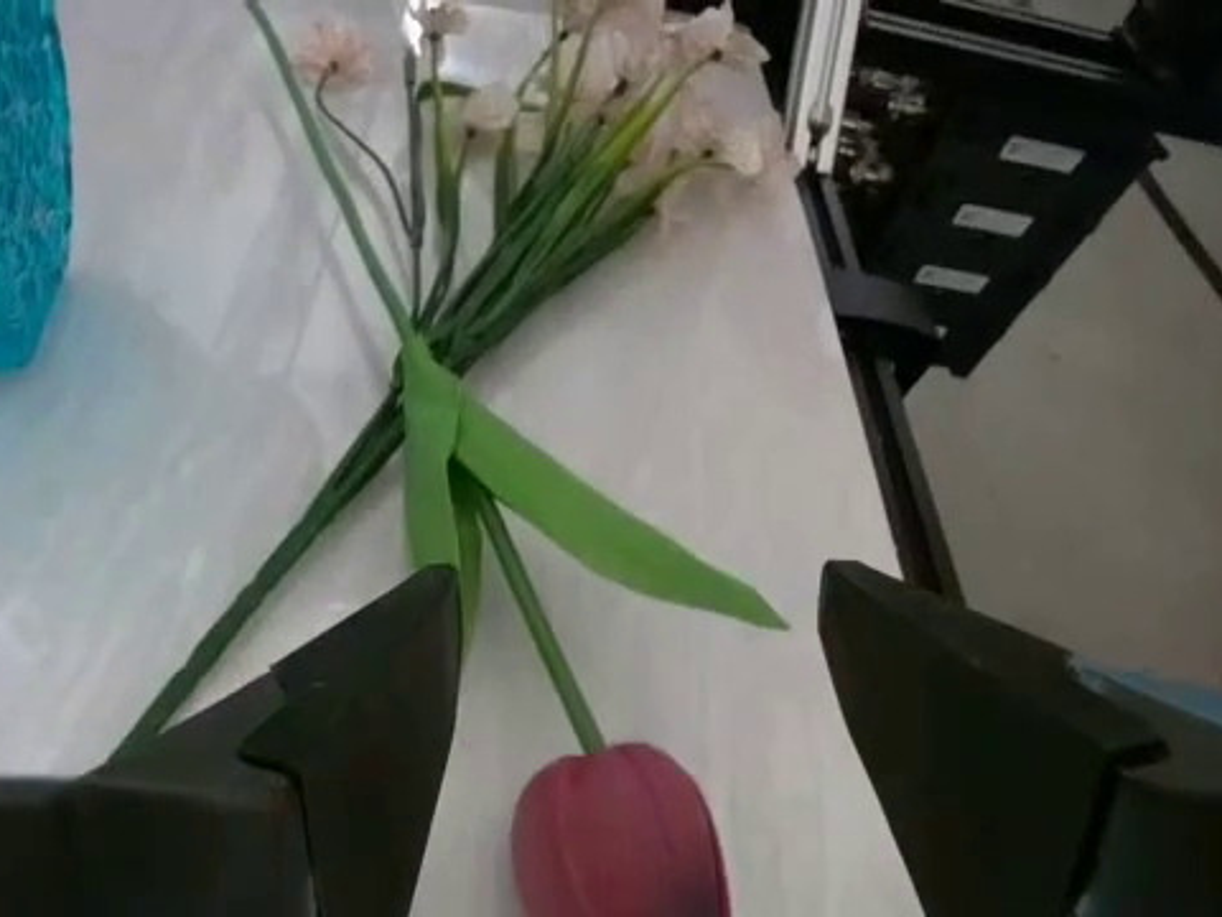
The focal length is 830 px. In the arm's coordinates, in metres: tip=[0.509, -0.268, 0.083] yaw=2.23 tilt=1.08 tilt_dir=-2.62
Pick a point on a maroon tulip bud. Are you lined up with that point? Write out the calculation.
Maroon tulip bud: at (617, 829)
Where the gripper would land, going straight down: (553, 750)
Error right in the picture: about 0.010 m
Error up in the picture: about -0.014 m
Picture right, in the arm's axes = (cos(yaw), sin(yaw)) = (cos(2.23), sin(2.23)) = (-0.612, 0.790)
Picture up, in the arm's axes = (-sin(yaw), cos(yaw)) = (-0.790, -0.612)
Move = error right * picture right + error up * picture up = 0.010 * (-0.612, 0.790) + (-0.014) * (-0.790, -0.612) = (0.005, 0.016) m
Goal = tip + move = (0.509, -0.268) + (0.005, 0.016) = (0.514, -0.252) m
Length of the move = sqrt(0.005^2 + 0.016^2) = 0.017 m
Lined up (within 0.02 m)? 0.017 < 0.02, so yes
